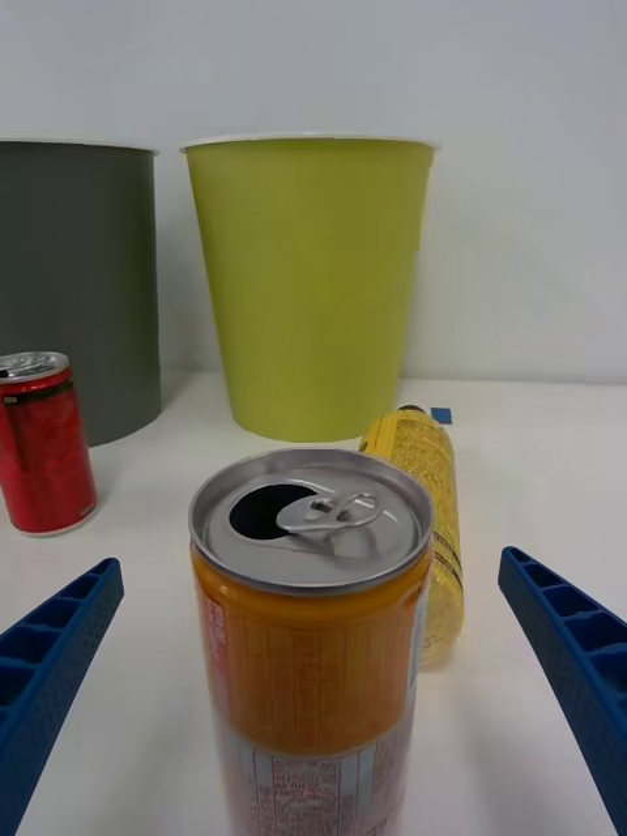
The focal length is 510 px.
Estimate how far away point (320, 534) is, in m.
0.107
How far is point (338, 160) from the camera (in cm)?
32.9
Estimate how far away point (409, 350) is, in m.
0.570
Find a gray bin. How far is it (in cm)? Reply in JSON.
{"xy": [79, 281], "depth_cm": 37.0}
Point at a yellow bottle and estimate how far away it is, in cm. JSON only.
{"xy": [442, 490], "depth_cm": 25.9}
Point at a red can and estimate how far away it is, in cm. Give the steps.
Location: (43, 442)
Opposite edges: (22, 353), (56, 532)
Span in pixels = sqrt((56 - 22)^2 + (532 - 353)^2) = 182 px
Real span: about 11.1 cm
Distance = focal length * real span / span in pixels = 510 * 11.1 / 182 = 31.1 cm
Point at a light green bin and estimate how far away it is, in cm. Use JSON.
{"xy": [310, 281], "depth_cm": 37.1}
